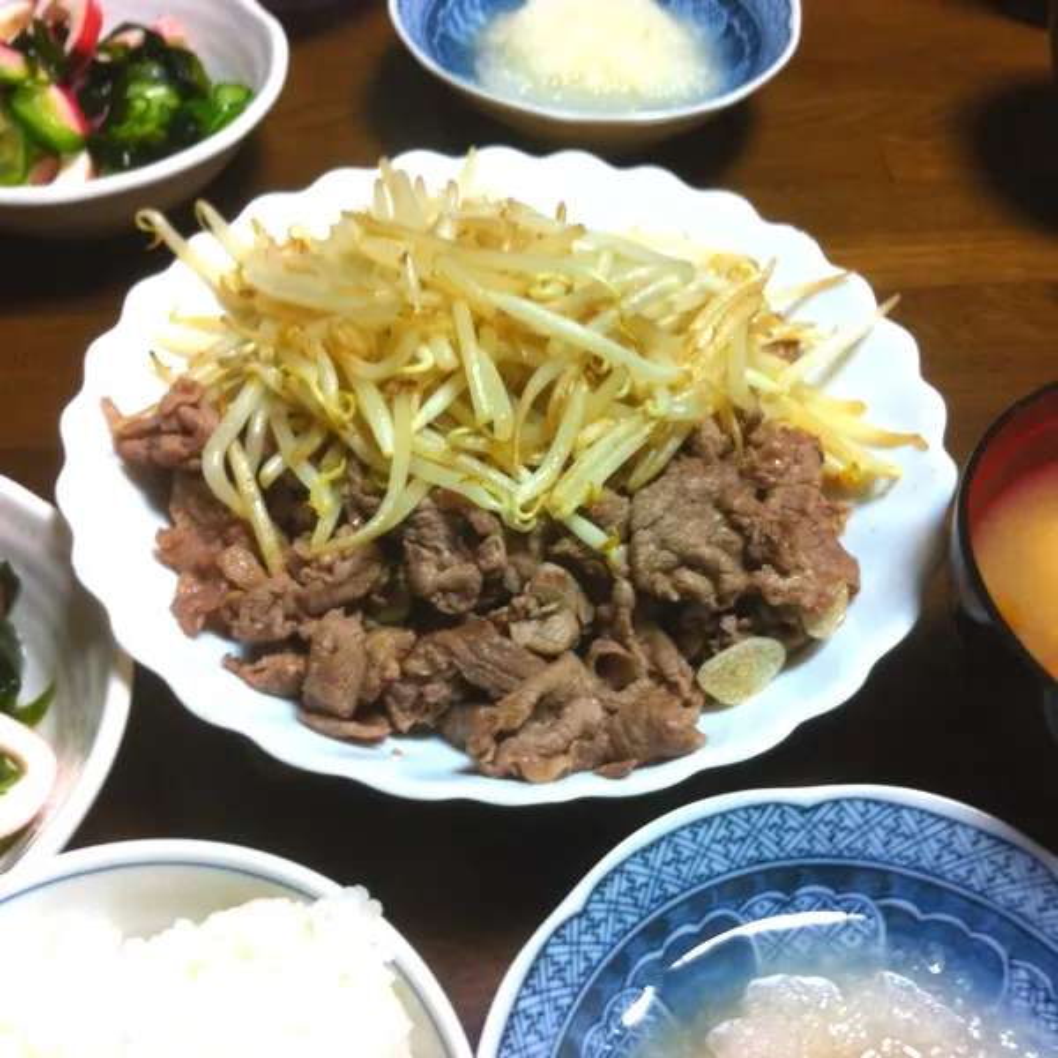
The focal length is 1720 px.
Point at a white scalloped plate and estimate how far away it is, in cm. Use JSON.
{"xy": [431, 762], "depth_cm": 43.0}
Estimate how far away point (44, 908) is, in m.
0.388
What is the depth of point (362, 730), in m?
0.428
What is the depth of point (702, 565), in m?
0.443
